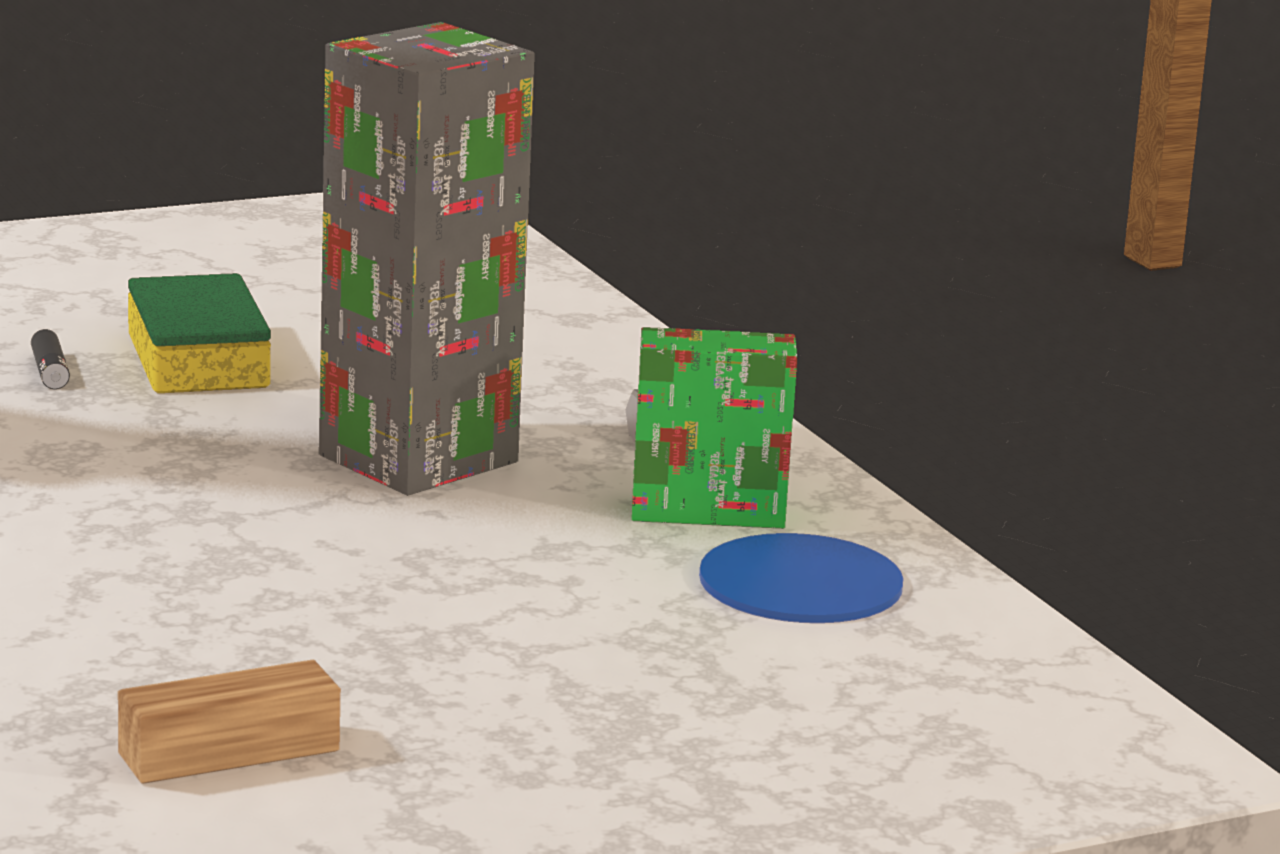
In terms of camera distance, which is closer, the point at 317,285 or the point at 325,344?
the point at 325,344

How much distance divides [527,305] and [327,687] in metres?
0.549

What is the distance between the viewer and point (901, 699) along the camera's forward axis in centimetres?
141.5

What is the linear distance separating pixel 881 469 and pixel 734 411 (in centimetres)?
187.8

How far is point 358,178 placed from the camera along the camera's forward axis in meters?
1.566

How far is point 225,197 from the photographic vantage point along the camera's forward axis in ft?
13.615

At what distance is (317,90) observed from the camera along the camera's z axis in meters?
4.611

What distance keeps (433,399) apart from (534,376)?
0.559 feet

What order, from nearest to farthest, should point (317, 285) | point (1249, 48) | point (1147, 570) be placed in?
point (317, 285), point (1147, 570), point (1249, 48)

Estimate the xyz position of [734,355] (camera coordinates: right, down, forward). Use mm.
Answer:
(43, -32, 1548)

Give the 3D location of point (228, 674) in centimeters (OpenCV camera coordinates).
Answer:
(-16.0, 9.6, 133.9)

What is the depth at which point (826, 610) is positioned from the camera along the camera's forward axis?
4.873ft

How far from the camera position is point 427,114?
153.0 centimetres

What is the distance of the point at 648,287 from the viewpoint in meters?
3.914

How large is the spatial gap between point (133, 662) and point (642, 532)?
265 mm

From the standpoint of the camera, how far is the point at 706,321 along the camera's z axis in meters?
3.814

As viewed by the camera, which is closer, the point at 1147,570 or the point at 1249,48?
the point at 1147,570

